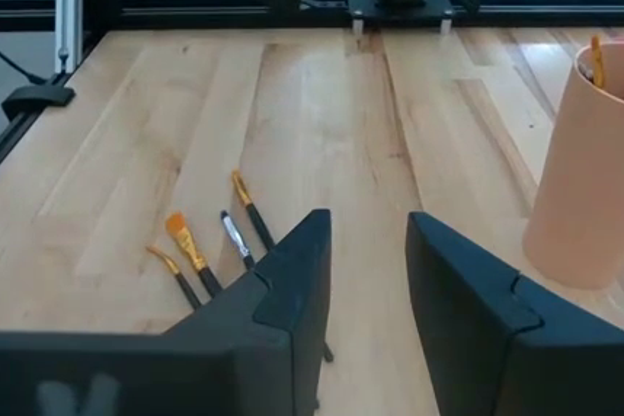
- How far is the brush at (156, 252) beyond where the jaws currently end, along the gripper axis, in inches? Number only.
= 6.9
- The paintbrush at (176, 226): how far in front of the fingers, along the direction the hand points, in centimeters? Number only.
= 19.5
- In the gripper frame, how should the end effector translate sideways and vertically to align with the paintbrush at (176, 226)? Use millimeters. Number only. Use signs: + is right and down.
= [-117, 86]
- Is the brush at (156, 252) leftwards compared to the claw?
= Yes.
